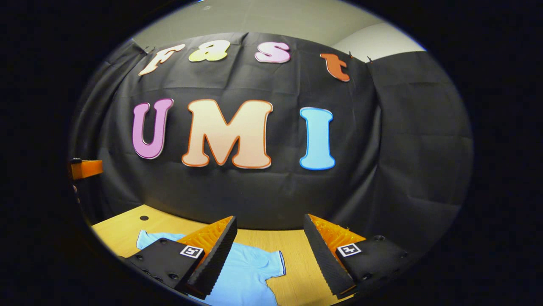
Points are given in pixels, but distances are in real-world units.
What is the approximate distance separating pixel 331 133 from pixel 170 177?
739mm

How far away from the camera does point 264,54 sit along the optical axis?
0.49 meters

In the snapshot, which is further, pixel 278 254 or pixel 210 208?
pixel 210 208

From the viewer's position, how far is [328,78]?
546 mm

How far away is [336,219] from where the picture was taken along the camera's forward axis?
1.977 feet

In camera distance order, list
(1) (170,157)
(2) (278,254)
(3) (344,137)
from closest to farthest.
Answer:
(2) (278,254) → (1) (170,157) → (3) (344,137)

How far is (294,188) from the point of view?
1.741 ft

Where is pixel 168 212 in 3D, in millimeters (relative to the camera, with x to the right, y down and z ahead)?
(-513, 316, 469)

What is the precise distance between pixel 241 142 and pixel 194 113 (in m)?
0.24

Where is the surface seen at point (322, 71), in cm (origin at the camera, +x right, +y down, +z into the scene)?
(26.1, -49.8, 53.9)

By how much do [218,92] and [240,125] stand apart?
0.20 metres

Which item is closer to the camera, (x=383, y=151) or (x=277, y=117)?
(x=277, y=117)

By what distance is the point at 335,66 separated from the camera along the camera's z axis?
558 millimetres

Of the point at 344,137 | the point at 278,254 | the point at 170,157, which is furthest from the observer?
the point at 344,137

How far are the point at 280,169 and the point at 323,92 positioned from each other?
1.465ft

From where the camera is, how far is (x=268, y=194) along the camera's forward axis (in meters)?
0.52

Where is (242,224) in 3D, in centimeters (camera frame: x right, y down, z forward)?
(-13.0, 33.7, 51.4)

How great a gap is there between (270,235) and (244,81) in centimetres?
73.4

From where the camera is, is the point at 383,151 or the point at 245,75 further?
the point at 383,151

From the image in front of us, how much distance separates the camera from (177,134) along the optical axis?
0.44m

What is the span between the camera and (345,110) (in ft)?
1.87

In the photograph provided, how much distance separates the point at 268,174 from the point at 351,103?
59.2 cm

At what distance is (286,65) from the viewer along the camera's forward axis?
0.51m
